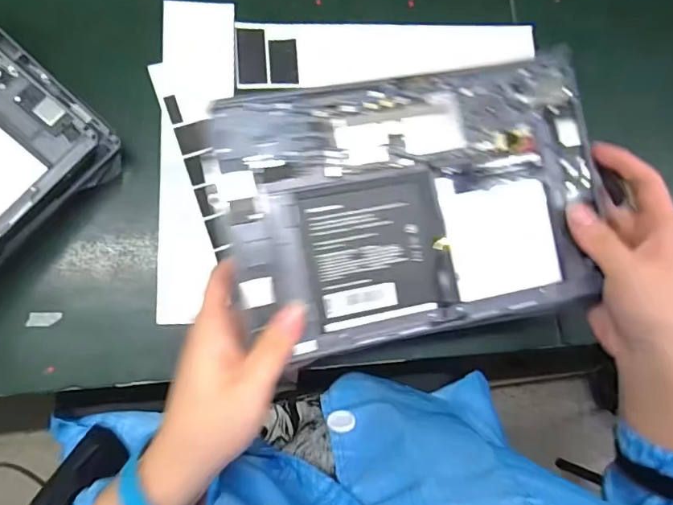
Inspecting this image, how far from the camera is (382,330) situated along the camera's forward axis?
31.9cm

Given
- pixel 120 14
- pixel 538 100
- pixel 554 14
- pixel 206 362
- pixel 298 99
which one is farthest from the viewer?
pixel 554 14

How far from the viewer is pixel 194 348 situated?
0.287m

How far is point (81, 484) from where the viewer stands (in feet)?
1.022

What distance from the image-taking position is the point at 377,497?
0.267 metres

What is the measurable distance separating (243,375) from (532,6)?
0.420m

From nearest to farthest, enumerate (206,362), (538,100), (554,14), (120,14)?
(206,362) < (538,100) < (120,14) < (554,14)

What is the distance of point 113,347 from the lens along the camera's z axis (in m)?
0.371

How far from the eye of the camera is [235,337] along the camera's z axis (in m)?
0.290

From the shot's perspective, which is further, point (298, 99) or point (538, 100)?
point (538, 100)

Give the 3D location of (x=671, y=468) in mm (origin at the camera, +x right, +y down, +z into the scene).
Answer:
(223, 145, 343)

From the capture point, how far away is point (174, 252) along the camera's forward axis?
38.4cm

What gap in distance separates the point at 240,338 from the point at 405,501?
0.413 ft

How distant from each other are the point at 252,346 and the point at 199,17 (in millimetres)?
291

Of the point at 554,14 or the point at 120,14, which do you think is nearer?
the point at 120,14

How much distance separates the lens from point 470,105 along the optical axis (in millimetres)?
343

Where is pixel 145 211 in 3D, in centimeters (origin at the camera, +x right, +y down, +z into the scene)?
(-15.3, -3.3, 38.7)

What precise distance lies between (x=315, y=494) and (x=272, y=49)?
0.346 m

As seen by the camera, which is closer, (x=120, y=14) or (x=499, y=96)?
(x=499, y=96)

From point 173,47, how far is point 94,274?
0.651 ft

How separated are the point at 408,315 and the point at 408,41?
0.809 feet

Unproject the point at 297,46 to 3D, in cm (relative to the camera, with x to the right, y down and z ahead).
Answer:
(-3.5, -17.8, 42.5)

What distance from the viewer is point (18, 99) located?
1.087 ft
